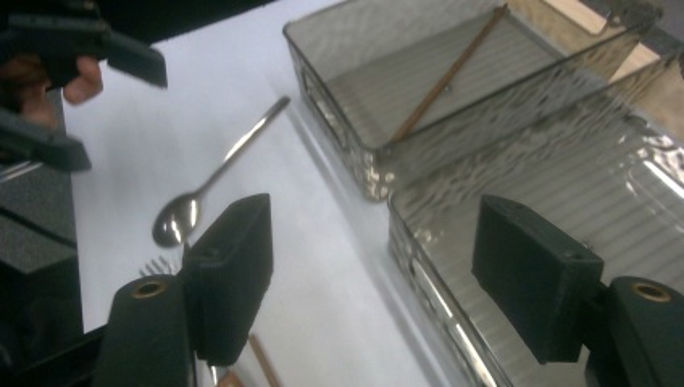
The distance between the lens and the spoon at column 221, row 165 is 32.5 centimetres.
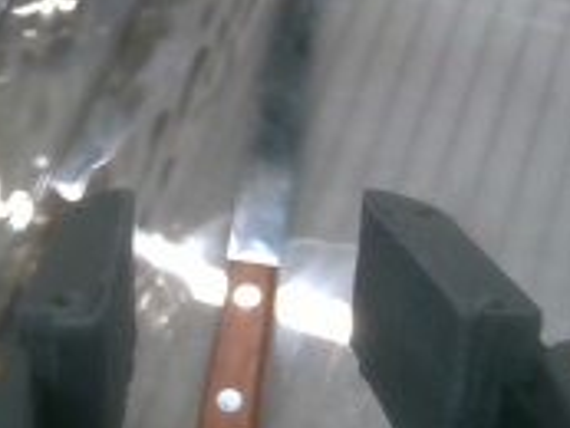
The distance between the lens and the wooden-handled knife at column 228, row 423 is 18.5 centimetres.
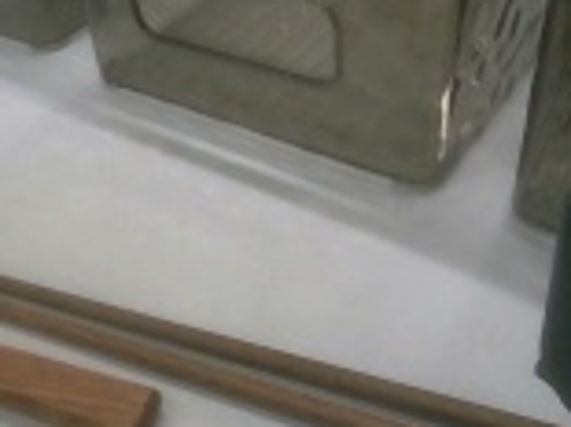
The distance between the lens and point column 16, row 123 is 30.8 centimetres.
